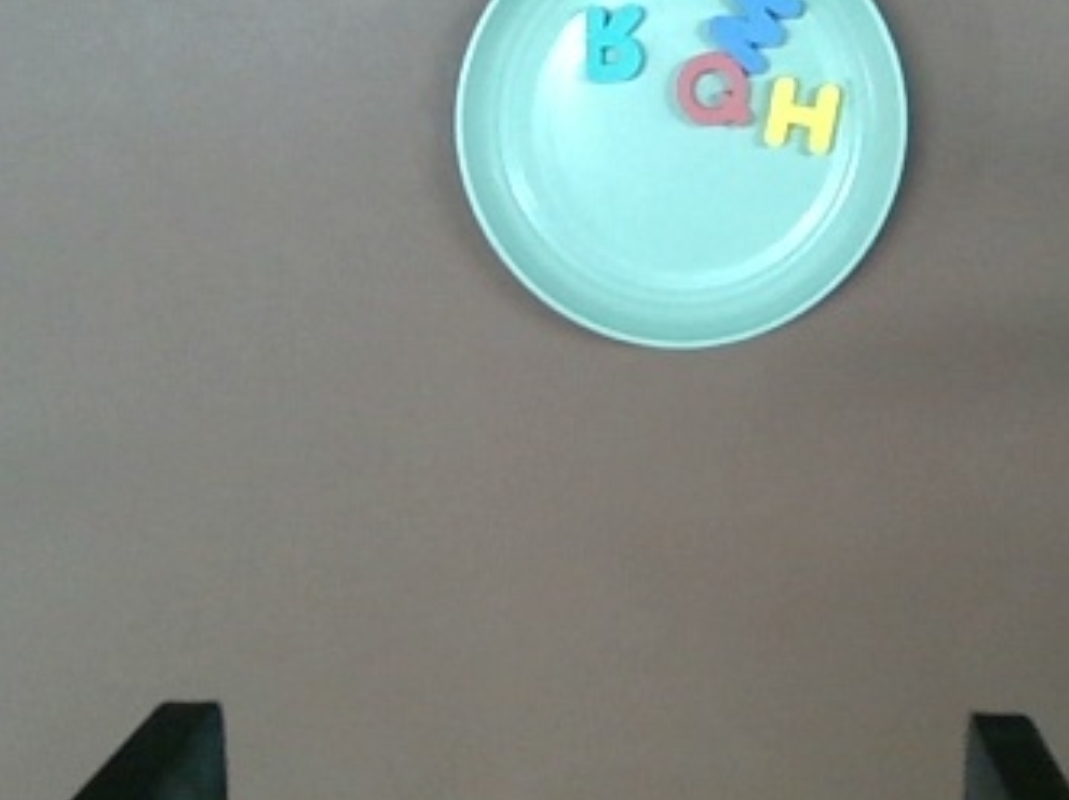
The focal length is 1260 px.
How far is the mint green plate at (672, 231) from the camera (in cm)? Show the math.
Actual size: about 20.0 cm
Edge pixels: (458, 123), (905, 123)
Size in the image = 905 - 458 = 447 px
Depth = focal length * actual size / size in the image = 1260 * 20.0 / 447 = 56.4 cm
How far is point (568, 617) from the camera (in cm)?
63.6
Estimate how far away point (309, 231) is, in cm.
59.5
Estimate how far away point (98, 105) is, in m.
0.583
